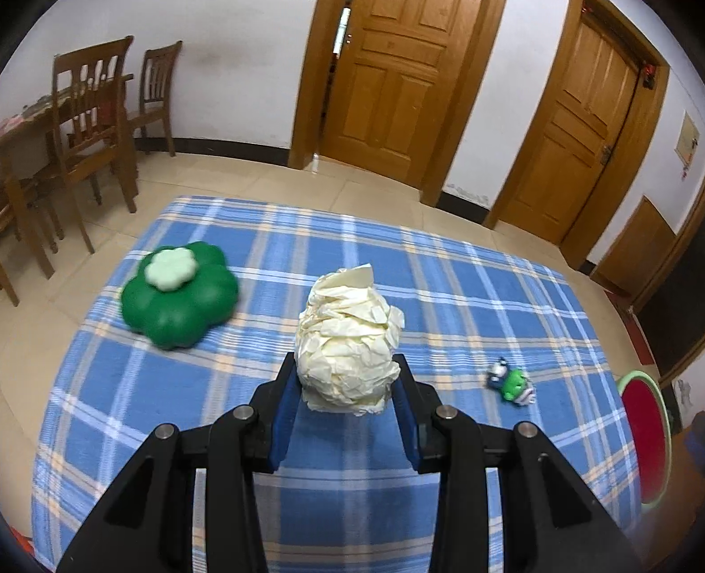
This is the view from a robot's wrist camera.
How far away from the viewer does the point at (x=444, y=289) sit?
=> 25.4 cm
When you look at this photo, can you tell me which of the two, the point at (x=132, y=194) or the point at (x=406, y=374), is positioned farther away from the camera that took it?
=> the point at (x=132, y=194)
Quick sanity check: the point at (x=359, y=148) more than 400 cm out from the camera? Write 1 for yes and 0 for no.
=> 0
